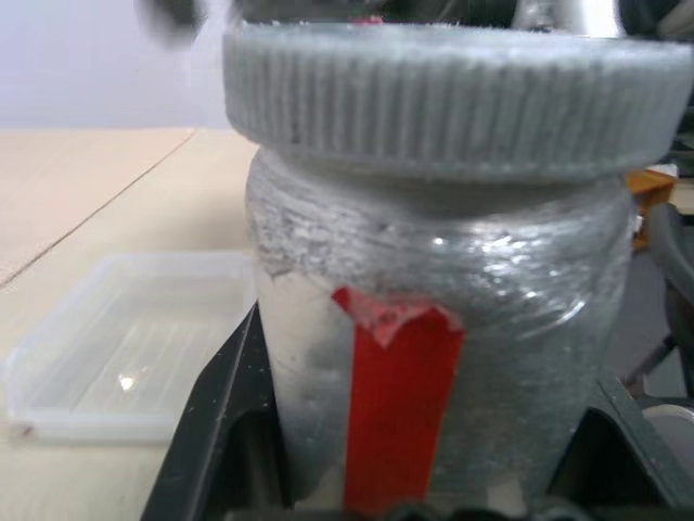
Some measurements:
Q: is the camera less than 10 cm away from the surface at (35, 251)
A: no
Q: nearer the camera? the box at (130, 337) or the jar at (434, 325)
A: The jar is nearer.
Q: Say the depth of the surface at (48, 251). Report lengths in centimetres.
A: About 34 cm.
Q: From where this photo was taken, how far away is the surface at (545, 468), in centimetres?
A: Somewhere near 6 cm.
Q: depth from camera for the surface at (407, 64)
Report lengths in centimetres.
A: The camera is 5 cm from the surface at (407, 64).
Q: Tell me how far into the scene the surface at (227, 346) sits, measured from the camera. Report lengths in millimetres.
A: 70 mm from the camera.
